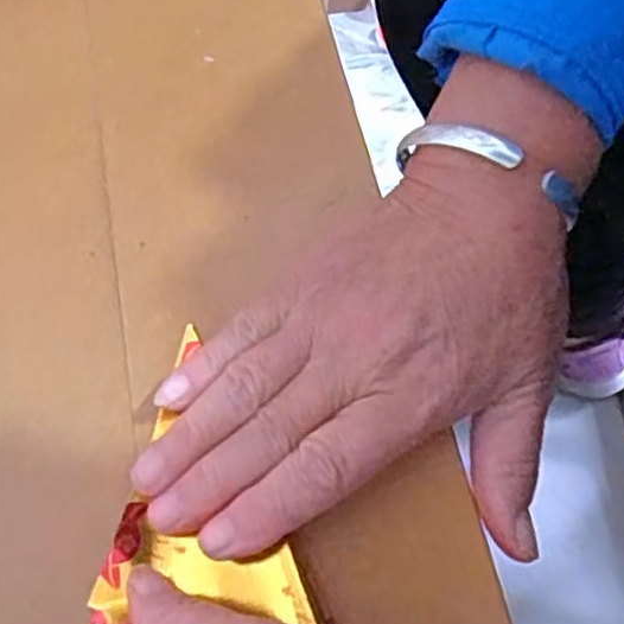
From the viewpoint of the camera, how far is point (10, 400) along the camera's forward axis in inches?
11.79

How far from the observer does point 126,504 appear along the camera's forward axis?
289 mm

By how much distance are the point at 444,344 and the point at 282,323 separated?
5.8 centimetres

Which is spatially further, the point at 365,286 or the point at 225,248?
the point at 225,248

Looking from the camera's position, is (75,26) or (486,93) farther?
(75,26)

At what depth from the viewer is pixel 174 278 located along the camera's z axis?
31.9 cm

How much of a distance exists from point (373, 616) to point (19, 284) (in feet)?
0.604

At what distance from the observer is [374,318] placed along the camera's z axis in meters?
0.276

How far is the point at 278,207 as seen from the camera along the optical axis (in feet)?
1.083

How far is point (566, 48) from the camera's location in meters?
0.285

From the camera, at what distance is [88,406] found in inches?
11.81

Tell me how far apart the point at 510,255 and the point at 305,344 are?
0.078m

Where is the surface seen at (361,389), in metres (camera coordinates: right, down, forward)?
(0.016, 0.025, 0.272)

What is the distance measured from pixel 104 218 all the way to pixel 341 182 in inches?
4.06

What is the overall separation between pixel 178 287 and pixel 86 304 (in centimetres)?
3.9

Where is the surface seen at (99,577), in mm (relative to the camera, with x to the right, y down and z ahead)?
(-74, 91, 276)

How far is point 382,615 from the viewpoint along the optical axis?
284mm

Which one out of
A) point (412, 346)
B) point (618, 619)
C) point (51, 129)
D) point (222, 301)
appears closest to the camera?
point (412, 346)

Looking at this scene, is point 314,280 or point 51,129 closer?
point 314,280

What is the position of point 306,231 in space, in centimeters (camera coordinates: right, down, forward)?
(-0.3, -3.4, 32.7)

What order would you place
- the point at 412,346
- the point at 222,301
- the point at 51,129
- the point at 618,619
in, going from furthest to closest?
the point at 618,619, the point at 51,129, the point at 222,301, the point at 412,346

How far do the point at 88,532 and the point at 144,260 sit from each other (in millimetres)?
107

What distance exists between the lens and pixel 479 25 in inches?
11.56
